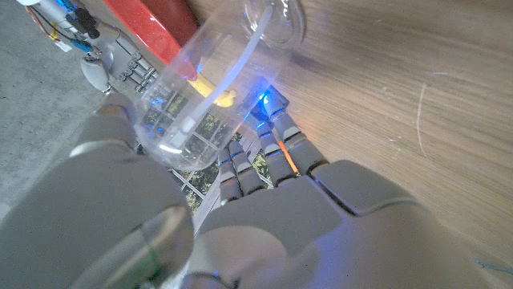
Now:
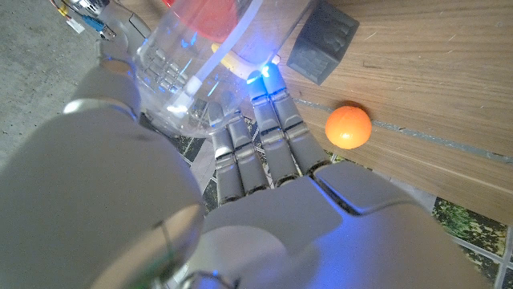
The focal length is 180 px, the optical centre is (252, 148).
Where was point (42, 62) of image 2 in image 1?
out of view
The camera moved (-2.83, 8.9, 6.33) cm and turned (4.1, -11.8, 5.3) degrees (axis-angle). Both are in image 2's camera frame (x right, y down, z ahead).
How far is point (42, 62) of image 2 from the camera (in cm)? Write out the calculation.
In image 1: out of view, so can't triangulate
Depth ≈ 63.3 cm
